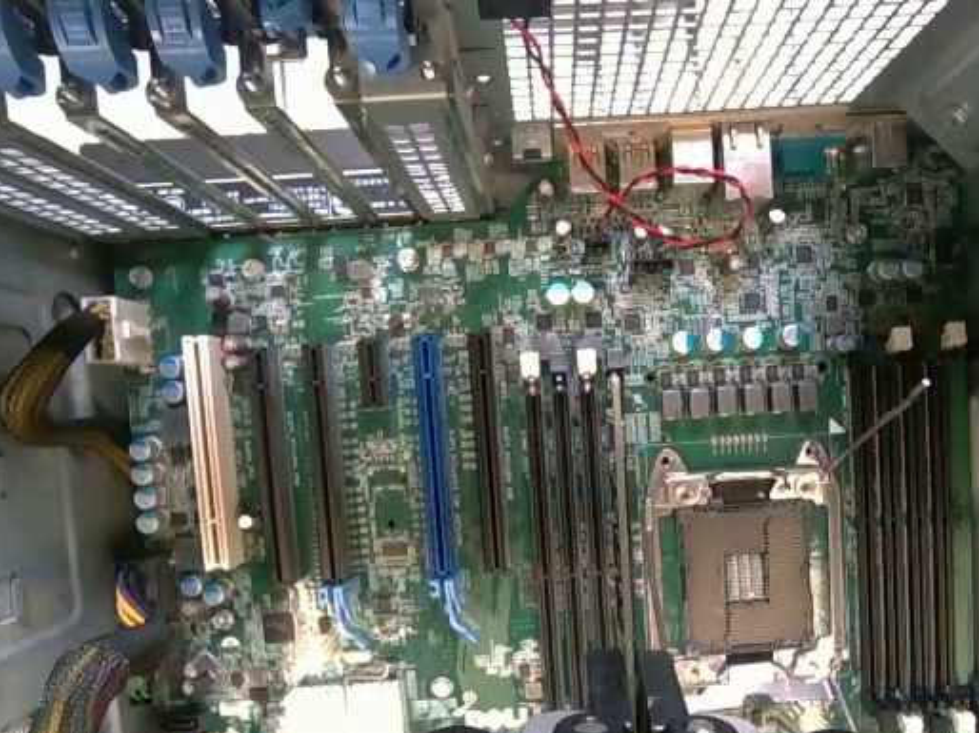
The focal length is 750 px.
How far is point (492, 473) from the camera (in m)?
0.281
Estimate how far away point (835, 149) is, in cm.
27.9
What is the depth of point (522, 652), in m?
0.295
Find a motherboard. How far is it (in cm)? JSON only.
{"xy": [467, 455], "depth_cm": 28.9}
